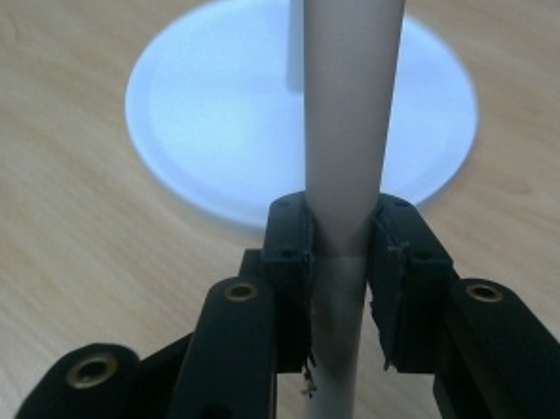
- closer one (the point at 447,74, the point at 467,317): the point at 467,317
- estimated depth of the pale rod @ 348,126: 0.076 metres
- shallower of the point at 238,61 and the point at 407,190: the point at 407,190
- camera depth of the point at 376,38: 0.068 metres
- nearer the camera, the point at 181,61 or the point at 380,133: the point at 380,133
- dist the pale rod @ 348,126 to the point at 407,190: 0.146 metres
